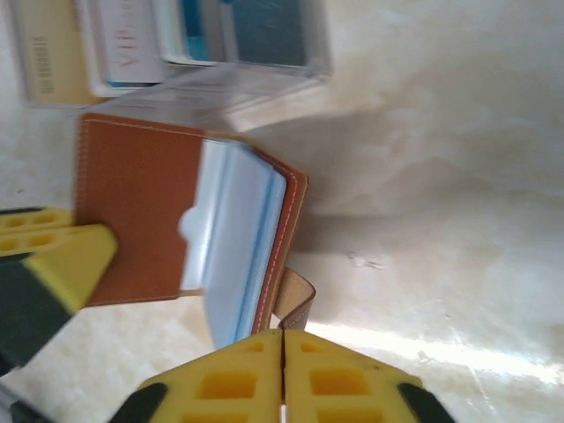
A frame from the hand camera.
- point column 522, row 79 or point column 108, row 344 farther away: point column 108, row 344
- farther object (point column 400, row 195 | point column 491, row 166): point column 400, row 195
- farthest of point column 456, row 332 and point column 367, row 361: point column 456, row 332
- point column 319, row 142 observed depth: 16.6 centimeters
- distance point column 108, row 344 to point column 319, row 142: 27.0 centimeters
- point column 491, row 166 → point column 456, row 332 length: 6.8 centimeters
